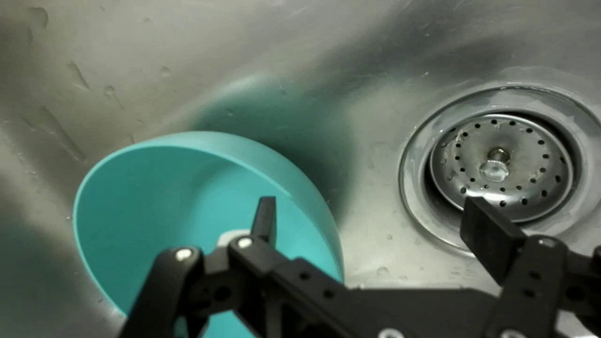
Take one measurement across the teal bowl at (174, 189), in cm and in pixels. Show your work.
True size ~ 15.5 cm
Opposite edges: (75, 235), (322, 197)
Size in pixels = sqrt((322 - 75)**2 + (235 - 197)**2) = 250 px
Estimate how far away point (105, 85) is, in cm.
24.1
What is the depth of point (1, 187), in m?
0.304
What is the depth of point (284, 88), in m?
0.216
